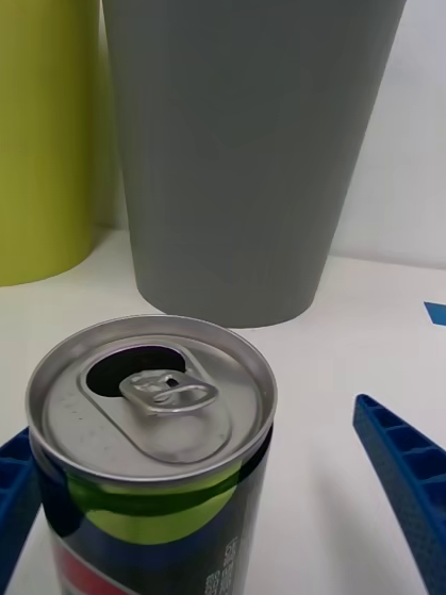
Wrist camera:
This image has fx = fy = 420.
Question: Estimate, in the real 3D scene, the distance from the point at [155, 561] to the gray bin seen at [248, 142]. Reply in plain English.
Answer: The point at [155, 561] and the gray bin seen at [248, 142] are 20.8cm apart.

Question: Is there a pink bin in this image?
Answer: no

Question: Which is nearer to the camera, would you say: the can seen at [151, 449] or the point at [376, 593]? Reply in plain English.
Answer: In the comparison between the can seen at [151, 449] and the point at [376, 593], the closer to the camera is the can seen at [151, 449].

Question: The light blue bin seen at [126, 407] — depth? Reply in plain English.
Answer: This photo doesn't show any light blue bin.

